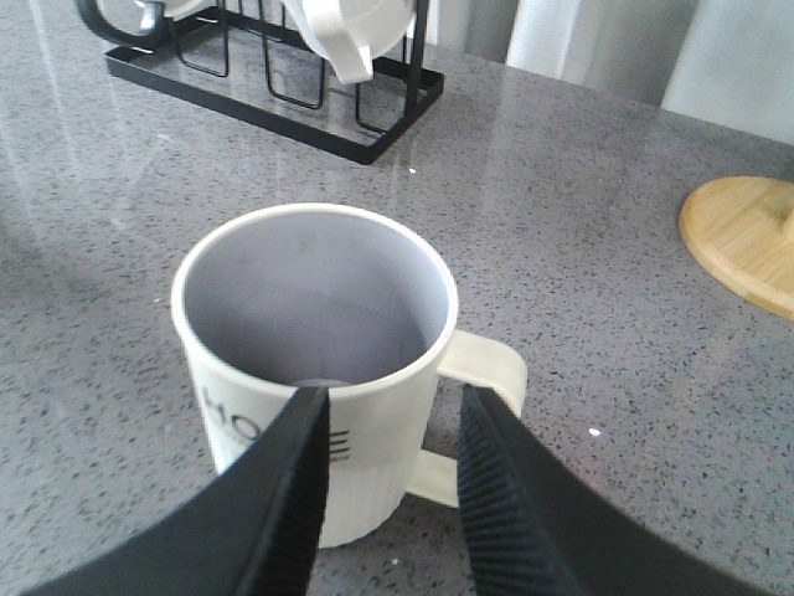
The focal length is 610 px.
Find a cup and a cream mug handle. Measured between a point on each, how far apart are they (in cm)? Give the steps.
Cup: at (315, 294), depth ~ 23.1 cm
Cream mug handle: at (478, 360), depth ~ 18.1 cm
Difference in the image plane ~ 5.8 cm
Depth difference = 23.1 - 18.1 = 5.0 cm
Straight-line distance = sqrt(difference in the image plane**2 + depth difference**2) = sqrt(5.8**2 + 5.0**2) = 7.7 cm
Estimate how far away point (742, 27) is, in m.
0.450
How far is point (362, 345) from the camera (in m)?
0.244
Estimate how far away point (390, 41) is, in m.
0.387
